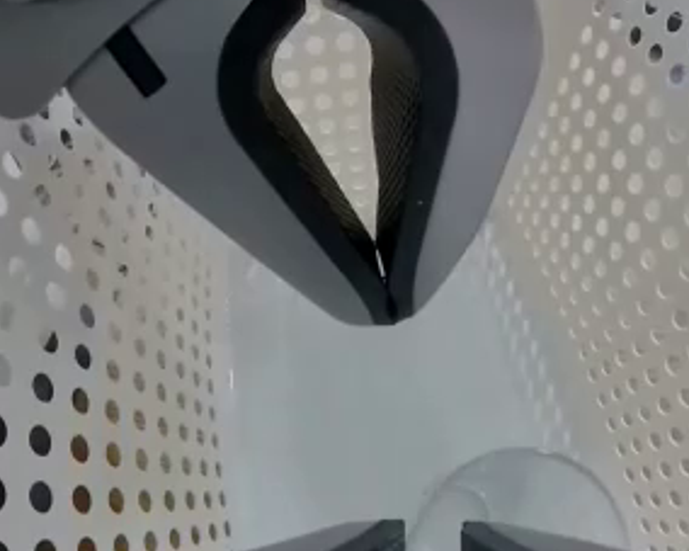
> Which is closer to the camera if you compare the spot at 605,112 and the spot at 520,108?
spot at 520,108
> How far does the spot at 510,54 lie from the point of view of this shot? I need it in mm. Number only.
67
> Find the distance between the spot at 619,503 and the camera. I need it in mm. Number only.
179
